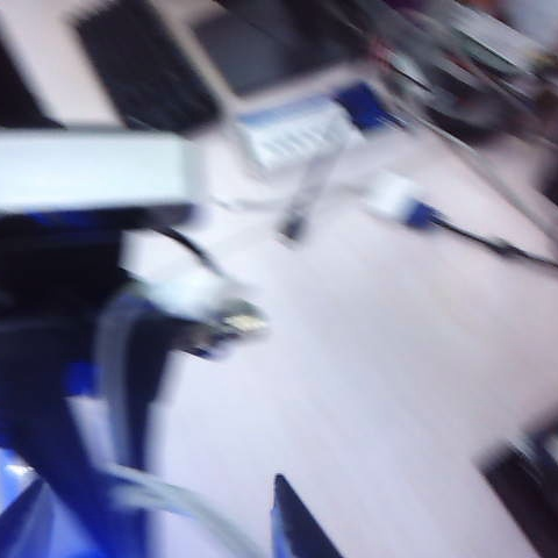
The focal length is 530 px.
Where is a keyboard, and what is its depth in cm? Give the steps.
Location: (156, 90)
Endpoints: (107, 89), (180, 51)
Apparent span = √((180 − 107)² + (89 − 51)²) = 82 px
Physical span ≈ 12.9 cm
Depth = focal length × physical span / apparent span = 530 × 12.9 / 82 = 83.4 cm
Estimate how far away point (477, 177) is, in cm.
64.7
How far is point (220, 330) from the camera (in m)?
0.232
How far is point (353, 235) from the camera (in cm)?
62.3
